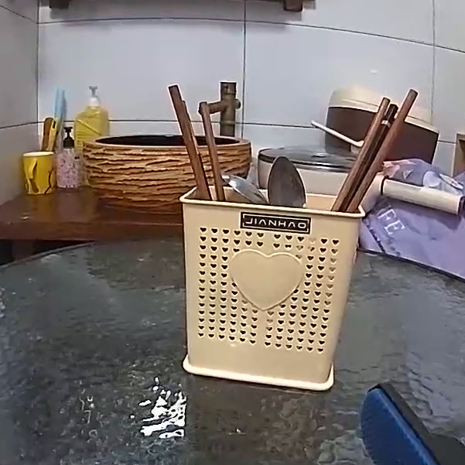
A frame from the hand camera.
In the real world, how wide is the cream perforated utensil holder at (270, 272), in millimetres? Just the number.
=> 129
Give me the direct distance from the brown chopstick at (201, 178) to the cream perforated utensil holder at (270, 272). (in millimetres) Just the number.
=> 102
